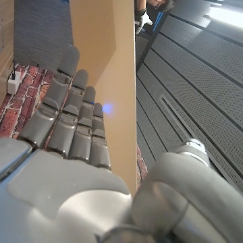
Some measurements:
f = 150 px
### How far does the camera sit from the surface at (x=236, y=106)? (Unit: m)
1.15 metres

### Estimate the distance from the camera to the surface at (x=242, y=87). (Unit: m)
1.15 metres

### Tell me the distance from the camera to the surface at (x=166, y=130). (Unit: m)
1.59 metres

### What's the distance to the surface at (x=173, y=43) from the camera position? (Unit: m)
1.76 metres

